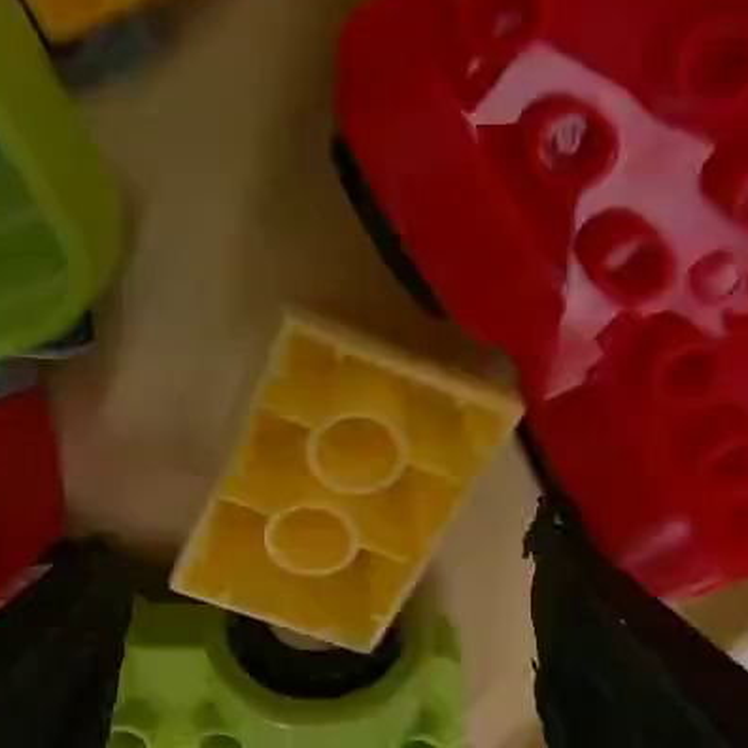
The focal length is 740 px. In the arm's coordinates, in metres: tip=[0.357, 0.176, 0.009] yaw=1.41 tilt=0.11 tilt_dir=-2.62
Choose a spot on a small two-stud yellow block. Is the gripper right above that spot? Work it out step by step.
Small two-stud yellow block: pixel (339, 486)
Going straight down, the gripper lands at: (330, 565)
Gap right in the image ≈ 0.002 m
Gap up in the image ≈ 0.014 m
Image right, in the arm's axes = (cos(yaw), sin(yaw)) = (cos(1.41), sin(1.41)) = (0.160, 0.987)
Image up, in the arm's axes = (-sin(yaw), cos(yaw)) = (-0.987, 0.160)
Move = gap right × image right + gap up × image up = 0.002 × (0.160, 0.987) + 0.014 × (-0.987, 0.160) = (-0.013, 0.004) m
New position = tip + move = (0.357, 0.176) + (-0.013, 0.004) = (0.344, 0.180) m
Length of the move = √((-0.013)² + 0.004²) = 0.014 m
Lined up (within 0.02 m)? 0.014 < 0.02, so yes
